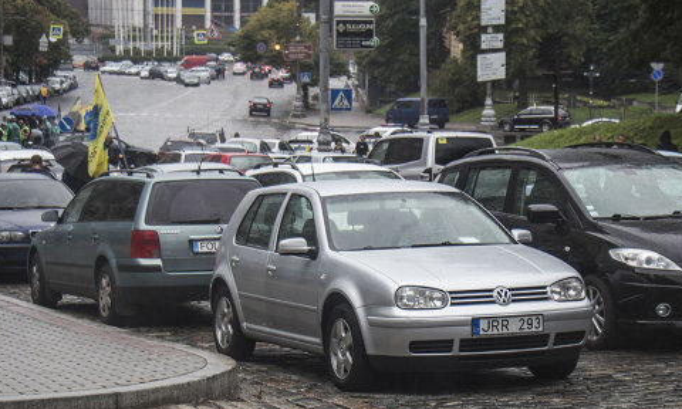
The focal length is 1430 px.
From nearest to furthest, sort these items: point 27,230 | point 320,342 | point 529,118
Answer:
point 320,342 < point 27,230 < point 529,118

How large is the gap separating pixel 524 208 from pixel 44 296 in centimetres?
634

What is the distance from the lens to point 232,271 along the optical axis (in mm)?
11727

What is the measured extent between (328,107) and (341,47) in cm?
209

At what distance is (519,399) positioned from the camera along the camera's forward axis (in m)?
9.30

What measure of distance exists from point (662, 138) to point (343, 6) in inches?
521

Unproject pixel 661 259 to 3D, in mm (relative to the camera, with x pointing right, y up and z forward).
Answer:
(2567, -438, 11380)

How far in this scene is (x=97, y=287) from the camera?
599 inches

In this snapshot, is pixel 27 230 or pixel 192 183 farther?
pixel 27 230

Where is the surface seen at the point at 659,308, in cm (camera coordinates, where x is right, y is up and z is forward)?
(254, -83, 1131)

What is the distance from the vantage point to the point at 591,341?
1192cm

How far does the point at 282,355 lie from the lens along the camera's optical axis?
40.2 feet

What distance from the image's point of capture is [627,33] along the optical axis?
39.0 meters

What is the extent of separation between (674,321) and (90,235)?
6.71 metres

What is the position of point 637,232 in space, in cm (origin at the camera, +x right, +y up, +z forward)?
(244, -23, 1172)

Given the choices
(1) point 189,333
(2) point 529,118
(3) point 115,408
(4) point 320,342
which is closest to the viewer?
(3) point 115,408

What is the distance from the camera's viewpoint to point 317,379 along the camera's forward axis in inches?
417

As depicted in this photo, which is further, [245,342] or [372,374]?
[245,342]

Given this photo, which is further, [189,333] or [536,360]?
[189,333]

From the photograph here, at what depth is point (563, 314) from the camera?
9.56m

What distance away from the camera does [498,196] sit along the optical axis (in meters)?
13.6

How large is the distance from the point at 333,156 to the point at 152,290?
13.7 metres

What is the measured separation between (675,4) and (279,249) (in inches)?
1091
